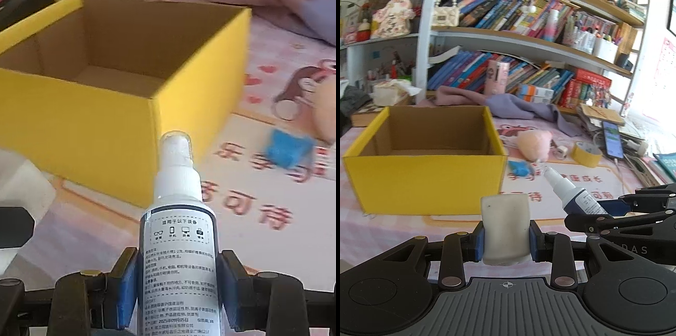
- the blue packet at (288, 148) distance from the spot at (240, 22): 0.140 metres
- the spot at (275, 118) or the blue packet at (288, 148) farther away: the spot at (275, 118)
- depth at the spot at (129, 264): 0.125 metres
